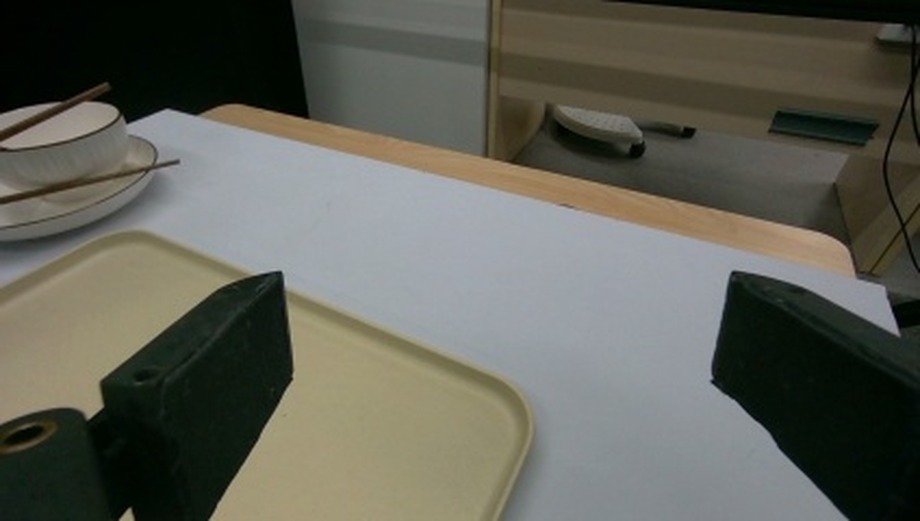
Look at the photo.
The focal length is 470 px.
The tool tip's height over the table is 151 mm.
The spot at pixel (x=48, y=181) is 36 mm above the table.
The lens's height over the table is 225 mm.
